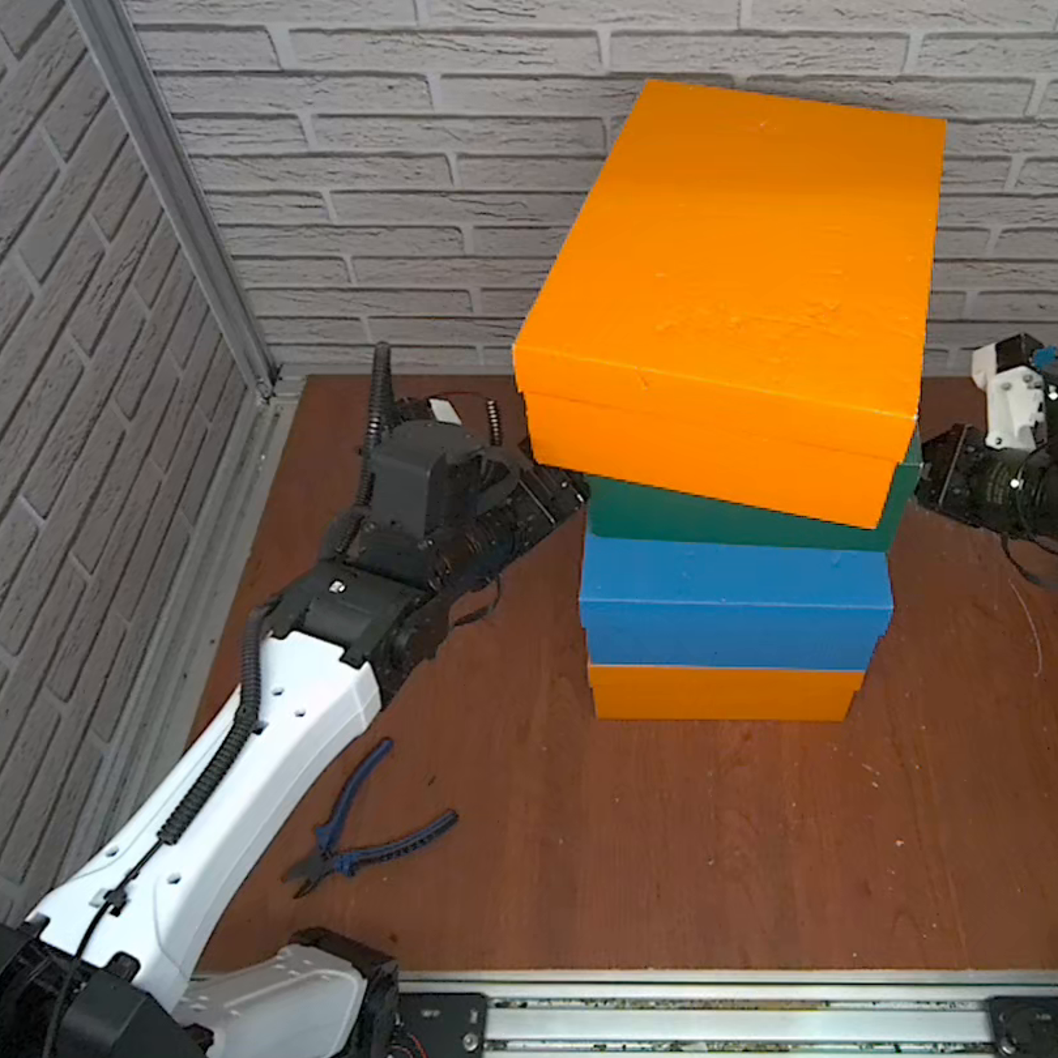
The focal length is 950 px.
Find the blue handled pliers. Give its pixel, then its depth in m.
(306, 877), 0.831 m
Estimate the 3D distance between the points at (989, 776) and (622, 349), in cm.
58.8
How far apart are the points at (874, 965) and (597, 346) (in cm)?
58.7
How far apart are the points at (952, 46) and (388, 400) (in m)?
0.67
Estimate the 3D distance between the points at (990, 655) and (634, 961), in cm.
46.5
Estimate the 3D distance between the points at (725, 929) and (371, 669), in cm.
45.8
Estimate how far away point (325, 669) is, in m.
0.51
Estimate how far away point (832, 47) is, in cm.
94.4
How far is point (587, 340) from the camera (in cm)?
59.2
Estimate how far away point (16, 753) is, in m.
0.81
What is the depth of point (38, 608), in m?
0.83
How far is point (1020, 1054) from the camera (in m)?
0.75
